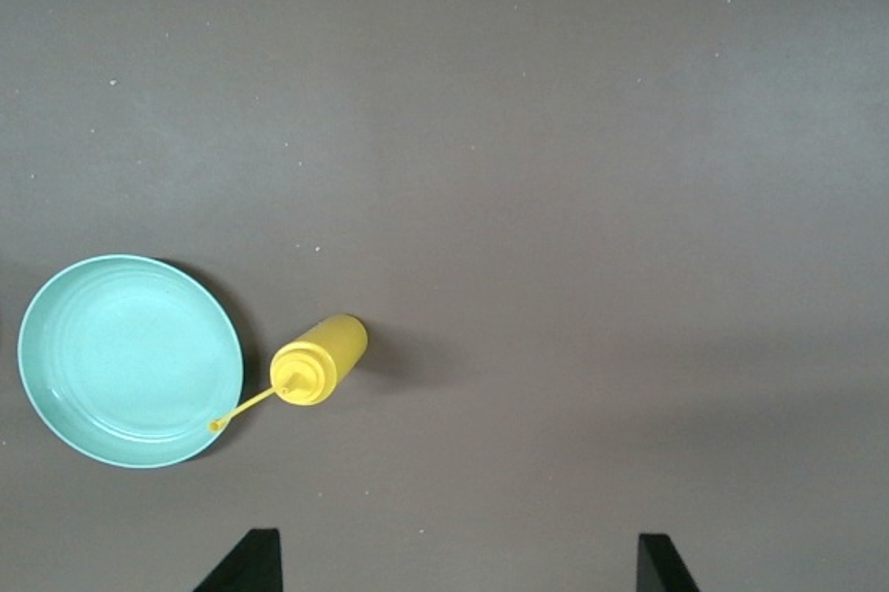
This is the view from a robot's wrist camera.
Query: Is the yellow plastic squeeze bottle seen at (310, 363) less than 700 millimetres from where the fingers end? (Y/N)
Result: Y
